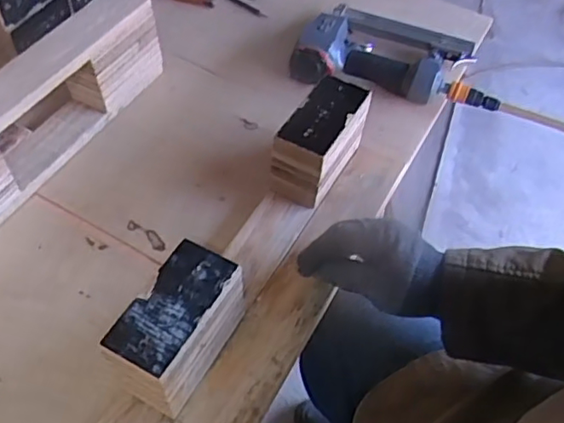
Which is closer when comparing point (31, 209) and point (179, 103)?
point (31, 209)

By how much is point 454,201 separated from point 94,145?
3.066ft

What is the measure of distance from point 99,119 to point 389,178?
366 mm

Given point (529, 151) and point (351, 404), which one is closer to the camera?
point (351, 404)

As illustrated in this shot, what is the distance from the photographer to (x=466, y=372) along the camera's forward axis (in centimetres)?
59.2

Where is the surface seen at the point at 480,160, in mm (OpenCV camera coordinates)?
(484, -125, 1462)

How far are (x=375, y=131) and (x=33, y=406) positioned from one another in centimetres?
48.6

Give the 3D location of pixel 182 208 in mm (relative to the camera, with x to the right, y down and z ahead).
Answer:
(-115, -3, 691)

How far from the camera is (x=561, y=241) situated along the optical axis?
1.382 metres

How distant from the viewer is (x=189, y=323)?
1.576ft

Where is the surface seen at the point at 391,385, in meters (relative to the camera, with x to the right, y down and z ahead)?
(0.111, 0.178, 0.611)

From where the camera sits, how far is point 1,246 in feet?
2.086

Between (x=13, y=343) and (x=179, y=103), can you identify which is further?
(x=179, y=103)

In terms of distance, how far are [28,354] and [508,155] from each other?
123.6 centimetres

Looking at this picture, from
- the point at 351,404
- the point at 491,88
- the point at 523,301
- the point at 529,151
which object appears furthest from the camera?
the point at 491,88

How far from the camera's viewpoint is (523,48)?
1.729 metres

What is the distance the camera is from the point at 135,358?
0.463 metres

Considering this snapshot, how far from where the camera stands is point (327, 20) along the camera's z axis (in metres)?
0.816

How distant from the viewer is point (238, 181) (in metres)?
0.717

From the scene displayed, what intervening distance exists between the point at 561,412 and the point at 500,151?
4.079ft

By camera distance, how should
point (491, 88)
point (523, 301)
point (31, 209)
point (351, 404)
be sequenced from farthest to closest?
point (491, 88) > point (351, 404) > point (31, 209) > point (523, 301)

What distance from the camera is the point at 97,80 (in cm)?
70.8

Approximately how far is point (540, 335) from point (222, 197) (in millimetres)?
371
